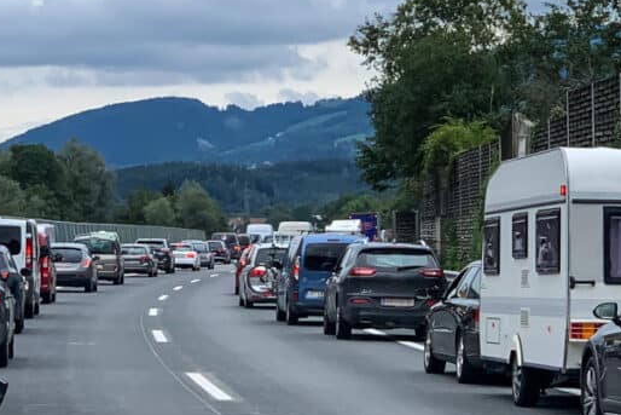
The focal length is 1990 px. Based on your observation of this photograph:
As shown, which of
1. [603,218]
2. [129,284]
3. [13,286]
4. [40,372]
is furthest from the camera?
[129,284]

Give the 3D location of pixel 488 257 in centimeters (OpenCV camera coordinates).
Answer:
(187, 52, 2107)

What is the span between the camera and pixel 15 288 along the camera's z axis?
30.4 m

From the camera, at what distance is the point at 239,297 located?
51.2 meters

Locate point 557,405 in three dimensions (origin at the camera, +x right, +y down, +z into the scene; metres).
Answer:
(2.42, 1.94, 19.63)

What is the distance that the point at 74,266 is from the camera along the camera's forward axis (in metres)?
58.5

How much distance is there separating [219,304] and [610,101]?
14.7 m

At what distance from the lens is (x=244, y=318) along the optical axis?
40.9m

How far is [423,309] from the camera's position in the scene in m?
31.4

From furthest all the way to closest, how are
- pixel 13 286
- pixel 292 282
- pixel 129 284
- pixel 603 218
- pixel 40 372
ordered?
1. pixel 129 284
2. pixel 292 282
3. pixel 13 286
4. pixel 40 372
5. pixel 603 218

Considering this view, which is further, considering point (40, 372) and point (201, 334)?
point (201, 334)

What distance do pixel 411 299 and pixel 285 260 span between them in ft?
24.3

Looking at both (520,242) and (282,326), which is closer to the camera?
(520,242)

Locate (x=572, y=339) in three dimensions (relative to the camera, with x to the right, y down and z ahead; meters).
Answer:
(2.29, 1.16, 17.59)

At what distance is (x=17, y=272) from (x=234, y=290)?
30400 mm

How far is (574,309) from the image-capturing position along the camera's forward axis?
17693 mm

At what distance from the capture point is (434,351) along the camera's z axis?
77.6 feet

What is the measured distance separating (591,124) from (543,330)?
69.7 ft

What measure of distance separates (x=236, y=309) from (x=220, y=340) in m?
14.5

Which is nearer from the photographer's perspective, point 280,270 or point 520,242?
point 520,242

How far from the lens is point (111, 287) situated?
2573 inches

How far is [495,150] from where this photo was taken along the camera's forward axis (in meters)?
51.2

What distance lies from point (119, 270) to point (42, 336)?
36.1m
